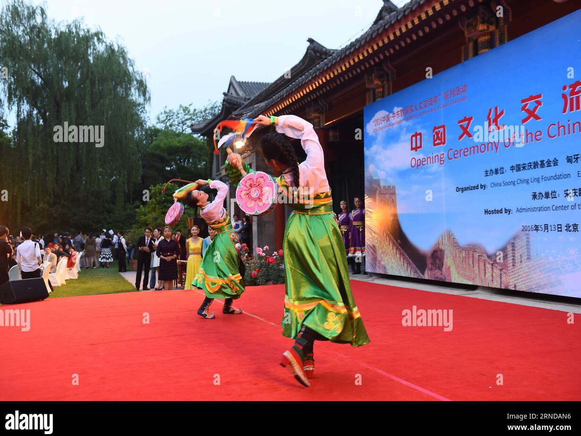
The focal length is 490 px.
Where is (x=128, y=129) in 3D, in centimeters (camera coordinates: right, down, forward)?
(-609, -332, 1825)

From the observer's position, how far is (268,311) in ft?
20.3

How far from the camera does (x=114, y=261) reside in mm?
23380

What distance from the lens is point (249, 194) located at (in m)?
3.50

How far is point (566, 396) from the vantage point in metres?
2.70

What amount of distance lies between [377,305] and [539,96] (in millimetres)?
3363

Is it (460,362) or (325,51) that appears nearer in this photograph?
(460,362)

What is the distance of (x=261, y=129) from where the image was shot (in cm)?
1504

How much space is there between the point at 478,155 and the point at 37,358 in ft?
20.1

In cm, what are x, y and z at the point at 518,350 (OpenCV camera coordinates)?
(178, 103, 381)

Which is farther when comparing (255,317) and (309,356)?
(255,317)

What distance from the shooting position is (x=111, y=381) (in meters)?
3.19

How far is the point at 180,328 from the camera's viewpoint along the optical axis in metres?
5.10

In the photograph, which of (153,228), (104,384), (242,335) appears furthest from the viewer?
(153,228)

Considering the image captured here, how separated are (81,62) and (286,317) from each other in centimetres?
1712

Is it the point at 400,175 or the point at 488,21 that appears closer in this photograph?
the point at 488,21

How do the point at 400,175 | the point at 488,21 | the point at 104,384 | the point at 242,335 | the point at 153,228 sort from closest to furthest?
the point at 104,384, the point at 242,335, the point at 488,21, the point at 400,175, the point at 153,228

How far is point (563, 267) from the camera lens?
5.85 metres

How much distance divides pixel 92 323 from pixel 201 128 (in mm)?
19459

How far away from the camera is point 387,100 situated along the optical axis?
30.8 feet

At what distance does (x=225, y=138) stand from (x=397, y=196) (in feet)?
19.1

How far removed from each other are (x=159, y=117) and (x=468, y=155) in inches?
1383

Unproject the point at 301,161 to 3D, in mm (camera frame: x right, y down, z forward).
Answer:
(324, -1738, 14909)
